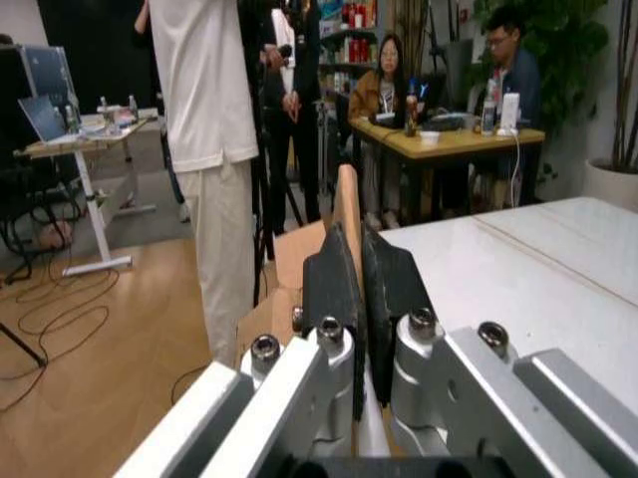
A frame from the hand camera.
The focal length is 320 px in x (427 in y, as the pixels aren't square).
How far is the spot at pixel (x=128, y=326) beyond the spot at pixel (x=487, y=270) as seen from the camera, in feet? Answer: 4.0 ft
How far is the spot at pixel (x=389, y=21) beyond the spot at pixel (x=478, y=69) as seen from the camera, in feet? Answer: 2.6 ft
How far is the spot at pixel (x=553, y=86) beyond the spot at pixel (x=108, y=416) as seen from the camera, in feet? Answer: 2.7 ft
How much distance lies between the spot at pixel (x=478, y=69) and the spot at pixel (x=553, y=86), point to point, in feet? Answer: 2.0 ft
Could you estimate how far the spot at pixel (x=204, y=280) is from the camera, in feet? Answer: 4.0 ft
How long would a straight line from the spot at pixel (x=108, y=416) to the spot at pixel (x=204, y=280) be, in feet? Answer: 2.3 ft
How far do you reckon the spot at pixel (x=128, y=326) is from the spot at pixel (x=487, y=270), in feet? Answer: 6.3 ft
